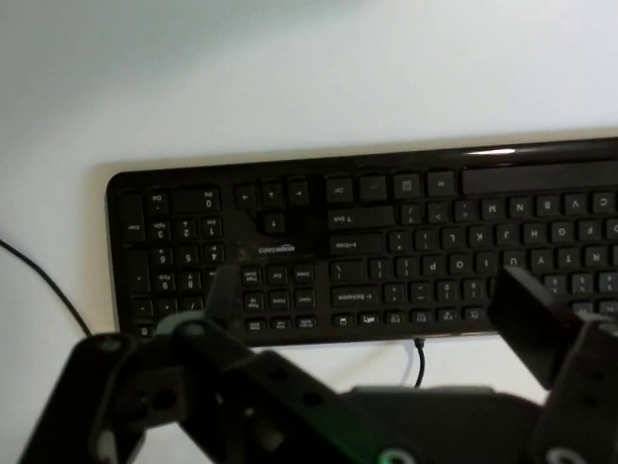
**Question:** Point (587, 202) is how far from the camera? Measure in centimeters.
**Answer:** Around 34.8 cm.

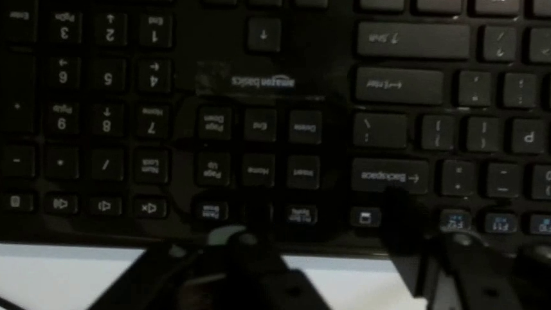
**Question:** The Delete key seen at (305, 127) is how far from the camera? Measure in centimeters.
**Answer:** Around 20.1 cm.

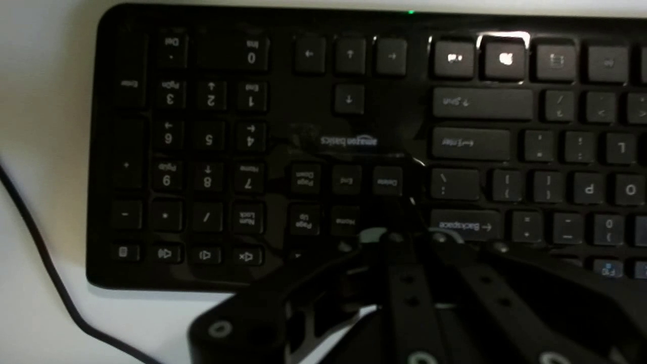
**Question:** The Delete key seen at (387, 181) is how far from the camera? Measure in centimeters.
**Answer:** Around 17.3 cm.

